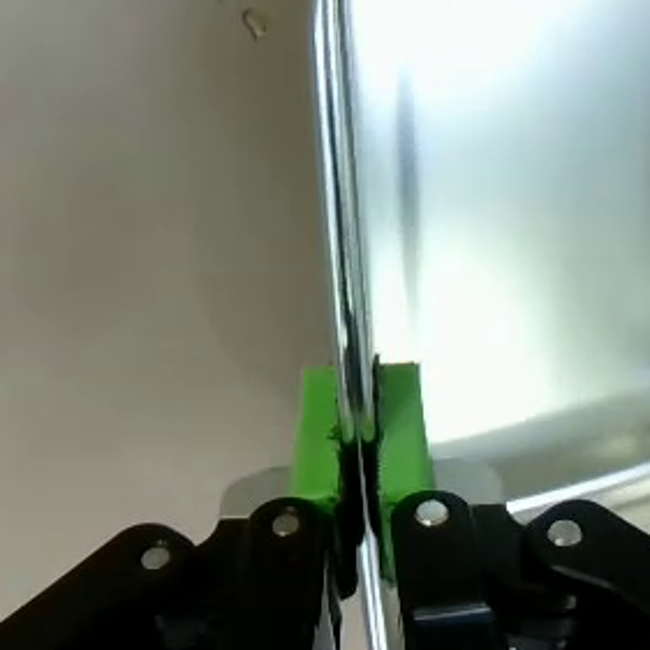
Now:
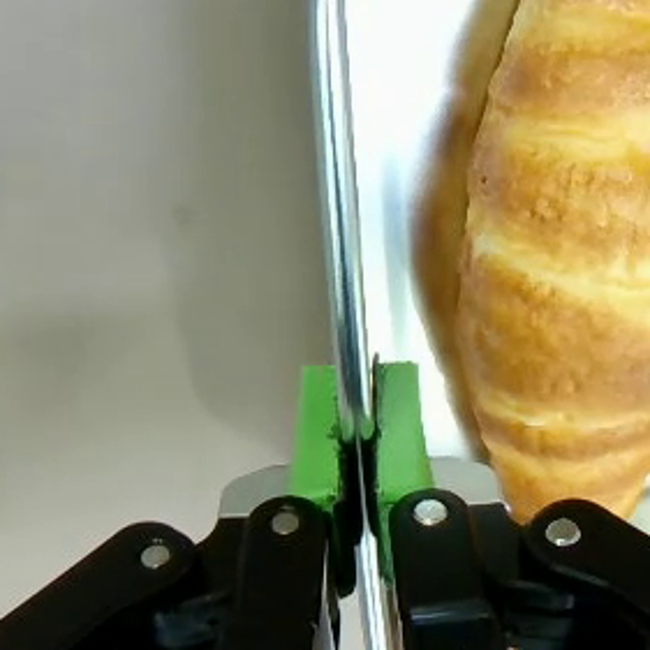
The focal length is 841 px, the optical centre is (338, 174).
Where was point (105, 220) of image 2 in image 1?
[287, 335]
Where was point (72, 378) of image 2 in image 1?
[267, 454]
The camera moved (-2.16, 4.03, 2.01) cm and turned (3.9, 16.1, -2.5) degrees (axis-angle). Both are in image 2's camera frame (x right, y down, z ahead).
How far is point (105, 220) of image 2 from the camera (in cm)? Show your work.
Match in image 1: (287, 335)
Lens distortion: too large to triangulate
Depth ~ 16.3 cm
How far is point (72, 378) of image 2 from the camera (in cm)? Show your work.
Match in image 1: (267, 454)
Lens distortion: too large to triangulate
Depth ~ 17.0 cm
